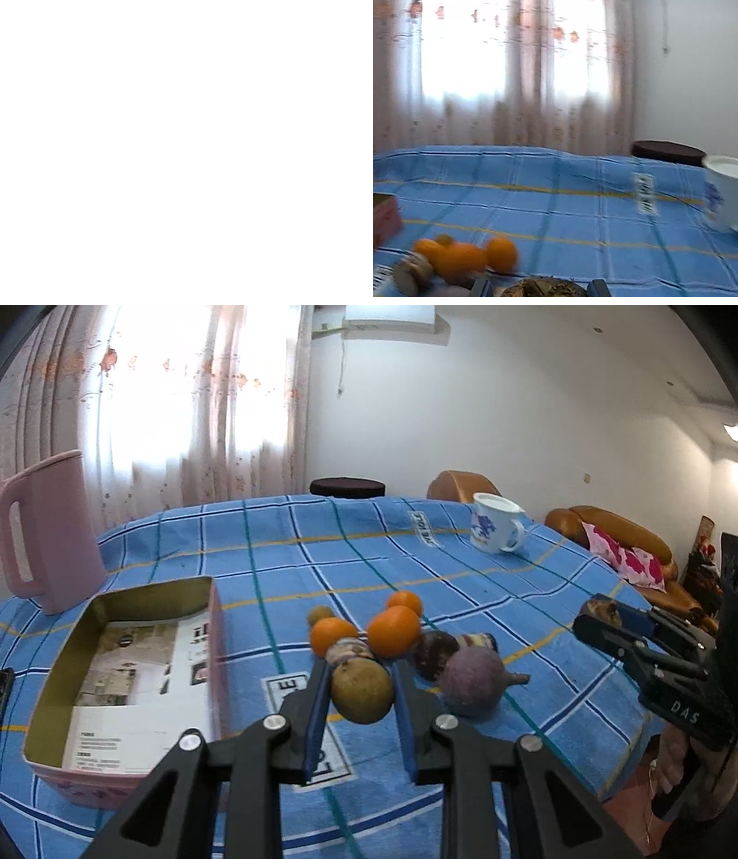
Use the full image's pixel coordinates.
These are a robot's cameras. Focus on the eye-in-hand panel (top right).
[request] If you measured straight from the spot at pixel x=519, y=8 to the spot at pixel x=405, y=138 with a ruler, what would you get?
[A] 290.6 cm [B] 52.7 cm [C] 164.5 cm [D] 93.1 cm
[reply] D
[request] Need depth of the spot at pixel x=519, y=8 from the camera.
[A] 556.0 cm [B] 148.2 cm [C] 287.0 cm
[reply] B
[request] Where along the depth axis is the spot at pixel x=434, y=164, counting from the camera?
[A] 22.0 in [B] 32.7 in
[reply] A
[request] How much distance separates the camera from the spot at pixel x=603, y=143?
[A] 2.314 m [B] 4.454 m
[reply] A
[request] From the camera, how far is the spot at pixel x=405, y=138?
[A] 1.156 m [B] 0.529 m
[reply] A
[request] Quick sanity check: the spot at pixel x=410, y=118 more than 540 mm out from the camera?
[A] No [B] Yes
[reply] B
